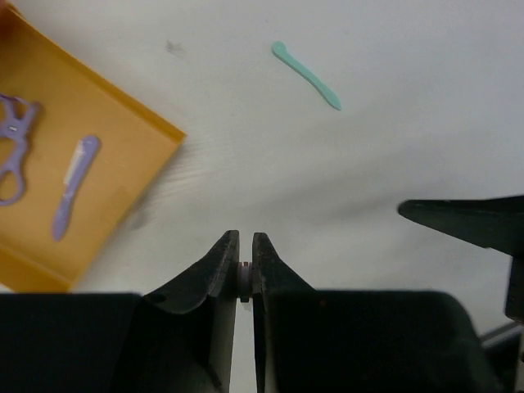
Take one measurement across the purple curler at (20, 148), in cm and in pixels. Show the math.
True span ≈ 9.0 cm
Edge pixels: (20, 98), (20, 197)
Apparent span = 197 - 98 = 99 px
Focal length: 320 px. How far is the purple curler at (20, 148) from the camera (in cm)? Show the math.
Depth = focal length × true span / apparent span = 320 × 9.0 / 99 = 29.1 cm
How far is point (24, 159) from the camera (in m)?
0.290
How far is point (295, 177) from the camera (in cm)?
36.4
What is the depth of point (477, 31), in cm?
42.9
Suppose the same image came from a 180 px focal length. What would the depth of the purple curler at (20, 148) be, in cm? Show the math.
Depth = focal length × true span / apparent span = 180 × 9.0 / 99 = 16.4 cm
